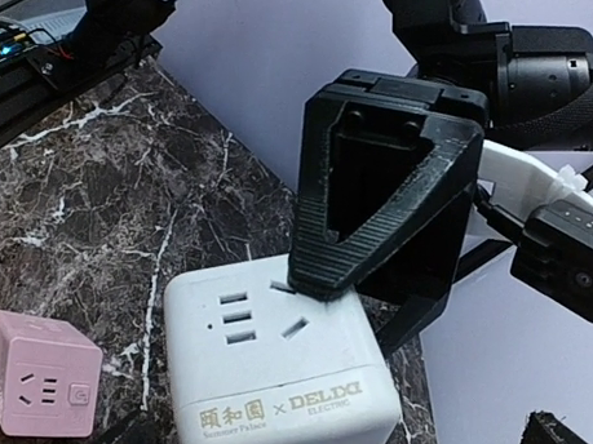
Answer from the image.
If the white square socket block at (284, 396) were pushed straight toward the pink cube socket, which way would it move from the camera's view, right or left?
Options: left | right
left
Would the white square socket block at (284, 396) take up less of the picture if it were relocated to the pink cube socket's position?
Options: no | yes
yes
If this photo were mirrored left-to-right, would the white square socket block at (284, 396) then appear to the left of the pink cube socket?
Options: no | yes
yes
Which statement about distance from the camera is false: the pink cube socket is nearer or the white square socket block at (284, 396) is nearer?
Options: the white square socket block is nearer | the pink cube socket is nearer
the pink cube socket is nearer
